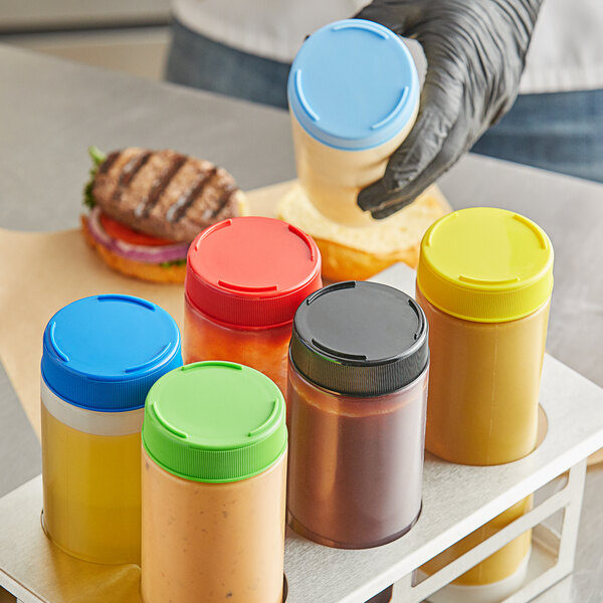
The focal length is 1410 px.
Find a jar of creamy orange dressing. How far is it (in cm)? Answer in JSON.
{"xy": [485, 365], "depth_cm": 70.3}
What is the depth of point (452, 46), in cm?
93.9
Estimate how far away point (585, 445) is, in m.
0.76
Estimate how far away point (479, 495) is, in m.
0.72
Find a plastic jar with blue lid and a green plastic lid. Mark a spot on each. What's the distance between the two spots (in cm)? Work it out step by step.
Plastic jar with blue lid: pixel (99, 421), depth ≈ 64.9 cm
Green plastic lid: pixel (214, 422), depth ≈ 61.1 cm
Offset across the image ≈ 5.5 cm
Depth offset = 64.9 − 61.1 = 3.8 cm
Straight-line distance = √(offset across the image² + depth offset²) = √(5.5² + 3.8²) = 6.7 cm
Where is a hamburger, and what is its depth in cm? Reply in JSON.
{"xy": [154, 209], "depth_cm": 106.4}
